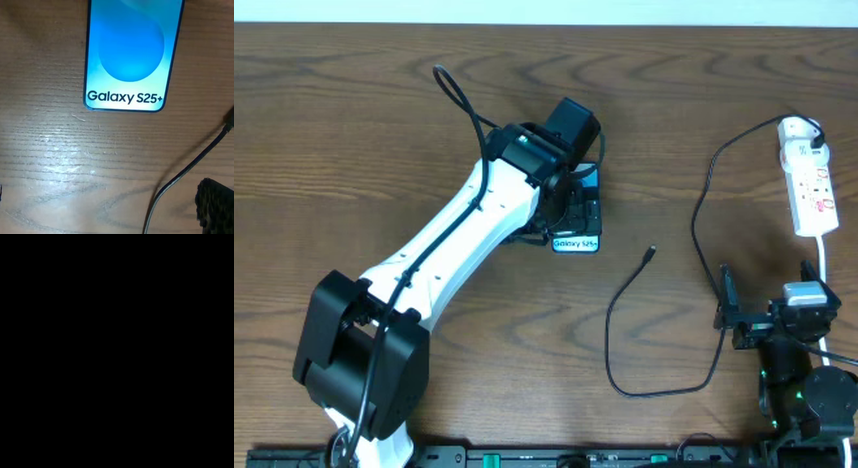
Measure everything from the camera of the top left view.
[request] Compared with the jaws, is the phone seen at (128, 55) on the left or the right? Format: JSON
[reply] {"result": "right"}
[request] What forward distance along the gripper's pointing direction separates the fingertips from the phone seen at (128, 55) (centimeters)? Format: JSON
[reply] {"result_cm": 10.9}
